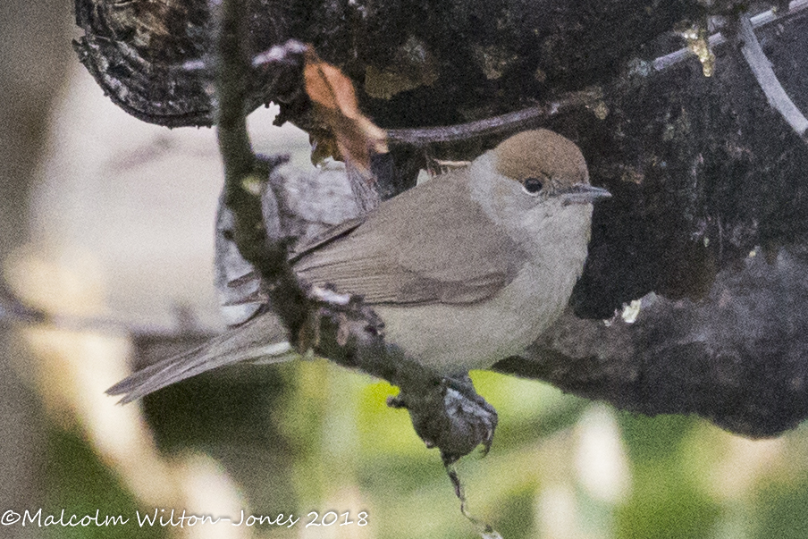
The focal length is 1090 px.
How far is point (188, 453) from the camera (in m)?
0.274
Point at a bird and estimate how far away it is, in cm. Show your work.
Pixel: (439, 265)
Edge pixels: (110, 393), (607, 197)
Size in pixels = sqrt((607 - 110)^2 + (393 - 197)^2) = 534 px
True size ≈ 13.3 cm
Distance from the camera = focal length * true size / size in pixels = 1090 * 13.3 / 534 = 27.1 cm
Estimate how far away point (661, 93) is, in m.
0.292
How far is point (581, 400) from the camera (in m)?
0.296
